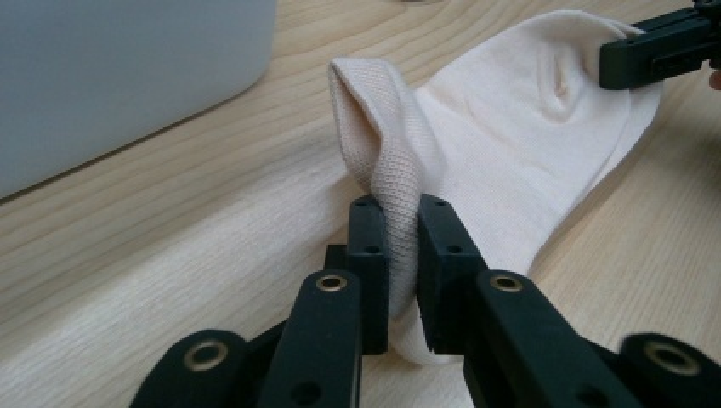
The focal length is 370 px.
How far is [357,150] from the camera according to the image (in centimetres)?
10.4

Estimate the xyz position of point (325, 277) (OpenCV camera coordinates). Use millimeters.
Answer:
(-7, 14, 70)

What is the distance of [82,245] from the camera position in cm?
11.6

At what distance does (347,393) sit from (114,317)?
0.308 feet

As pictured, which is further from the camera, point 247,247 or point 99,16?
point 247,247

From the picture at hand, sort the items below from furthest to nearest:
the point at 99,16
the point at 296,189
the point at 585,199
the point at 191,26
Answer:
the point at 585,199
the point at 296,189
the point at 191,26
the point at 99,16

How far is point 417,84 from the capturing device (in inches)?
7.83

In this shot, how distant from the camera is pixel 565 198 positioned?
0.525 feet

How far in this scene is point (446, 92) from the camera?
0.565 feet

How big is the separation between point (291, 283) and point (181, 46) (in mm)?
86

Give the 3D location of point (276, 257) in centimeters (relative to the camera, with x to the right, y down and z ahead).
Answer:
(-2.9, 1.9, 12.9)

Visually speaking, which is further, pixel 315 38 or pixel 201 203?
pixel 315 38

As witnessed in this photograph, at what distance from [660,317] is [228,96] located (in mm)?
205

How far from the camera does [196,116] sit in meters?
0.153

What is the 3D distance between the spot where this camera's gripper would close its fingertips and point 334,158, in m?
0.056

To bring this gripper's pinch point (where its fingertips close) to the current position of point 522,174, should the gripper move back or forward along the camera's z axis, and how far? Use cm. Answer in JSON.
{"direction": "forward", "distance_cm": 4.9}

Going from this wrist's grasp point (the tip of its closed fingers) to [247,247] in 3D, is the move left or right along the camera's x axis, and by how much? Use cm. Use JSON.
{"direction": "left", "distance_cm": 4.9}

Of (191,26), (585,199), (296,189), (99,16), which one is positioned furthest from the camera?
(585,199)

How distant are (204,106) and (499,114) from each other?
0.434 ft

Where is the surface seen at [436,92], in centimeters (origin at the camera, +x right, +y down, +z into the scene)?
(3.5, -5.2, 17.2)

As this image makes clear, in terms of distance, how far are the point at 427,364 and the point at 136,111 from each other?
0.128 m

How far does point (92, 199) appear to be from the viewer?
12.4 cm

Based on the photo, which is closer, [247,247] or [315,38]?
[247,247]

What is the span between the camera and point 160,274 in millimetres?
117

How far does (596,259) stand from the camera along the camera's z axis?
0.536 feet

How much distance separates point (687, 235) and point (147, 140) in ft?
0.838

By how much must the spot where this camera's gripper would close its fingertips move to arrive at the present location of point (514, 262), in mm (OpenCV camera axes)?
(44, 13, 15)
